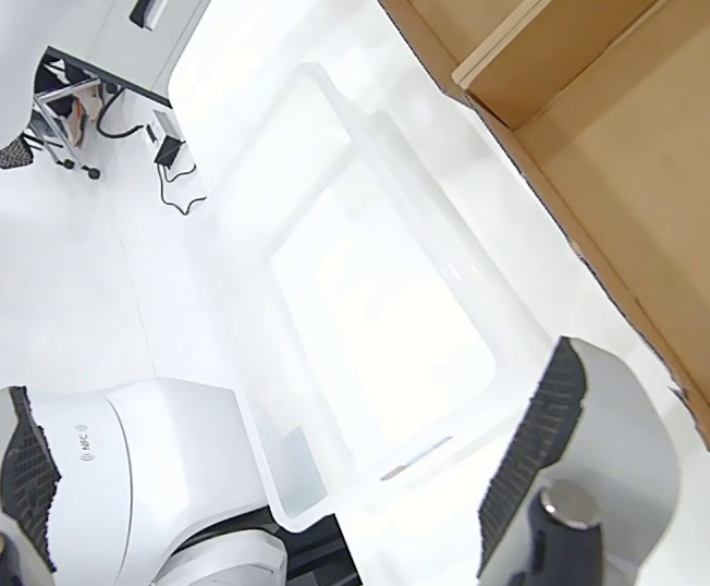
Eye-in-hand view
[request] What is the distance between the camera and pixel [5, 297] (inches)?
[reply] 137.8 in.
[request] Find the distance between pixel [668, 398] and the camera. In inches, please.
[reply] 11.7 in.
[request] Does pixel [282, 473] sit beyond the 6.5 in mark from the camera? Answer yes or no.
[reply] Yes.
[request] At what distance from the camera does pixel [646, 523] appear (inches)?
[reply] 3.0 in.
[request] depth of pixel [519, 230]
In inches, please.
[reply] 14.8 in.
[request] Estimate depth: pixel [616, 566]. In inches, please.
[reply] 2.9 in.
